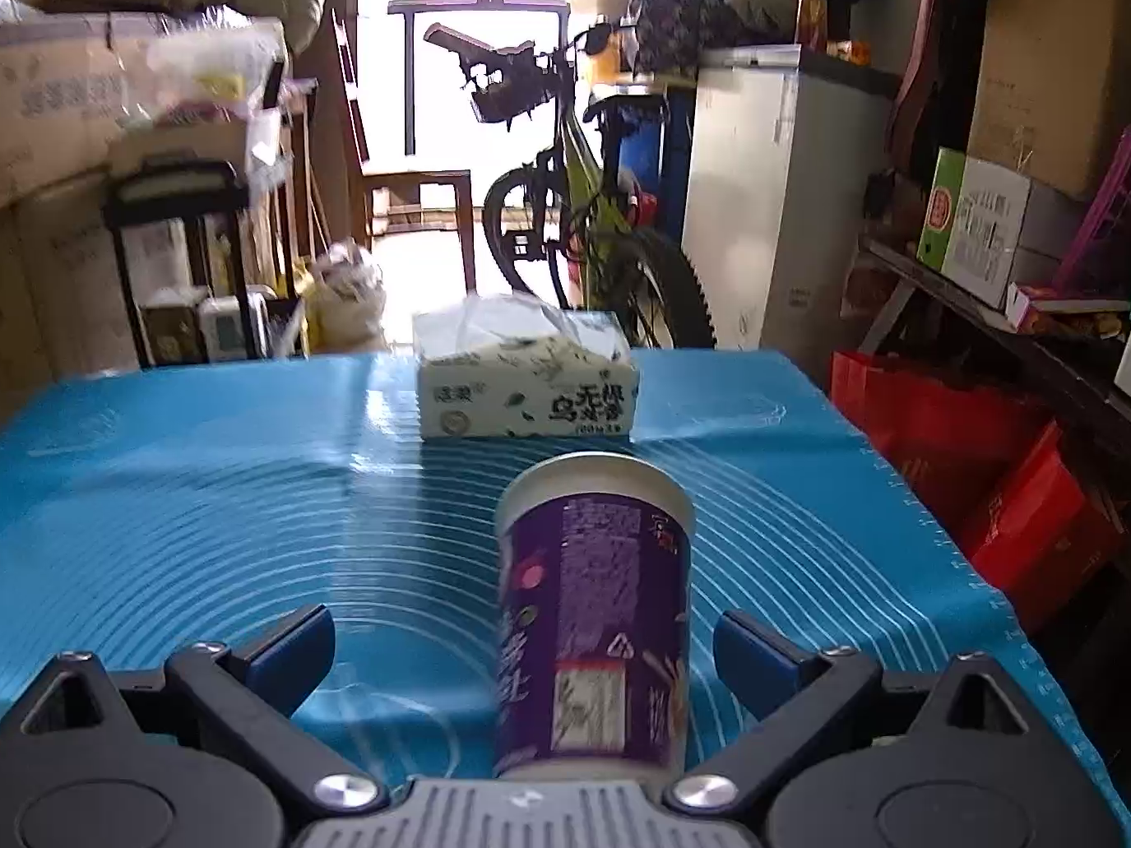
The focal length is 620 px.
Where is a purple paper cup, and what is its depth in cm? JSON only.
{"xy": [594, 621], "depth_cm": 17.2}
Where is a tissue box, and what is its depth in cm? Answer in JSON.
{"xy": [528, 391], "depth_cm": 34.8}
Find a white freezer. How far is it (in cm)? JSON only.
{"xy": [767, 193], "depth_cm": 116.8}
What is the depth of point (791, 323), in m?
1.244
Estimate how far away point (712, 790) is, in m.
0.060
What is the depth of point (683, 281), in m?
0.629
